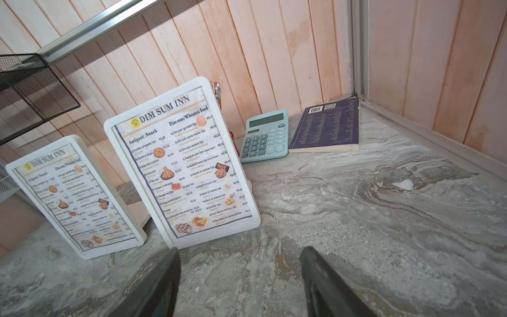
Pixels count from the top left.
How far does the hand need to go straight ahead to be even with the dark booklet?
Answer:
Counting only the direction the gripper points, the dark booklet is ahead of the jaw tips by 32.1 centimeters.
Side offset from my fingertips to the pale blue calculator?
Answer:
The side-to-side move that centers the gripper on the pale blue calculator is 5.5 centimeters right.
Based on this wrist cam shot, is the dark booklet left of where the TCP is now?
Answer:
nope
Along the gripper's forward direction, how far do the fingertips have left to the pale blue calculator?
Answer:
Depth-wise, along the approach, the pale blue calculator lies in front of the fingers by 36.7 centimeters.
Are the gripper and the colourful Special Menu seen at (171,139) aligned to within 5.1 centimeters?
Answer:
nope
Would the hand remain short of the colourful Special Menu seen at (171,139) following a 10 centimeters forward move along its axis?
Answer:
yep
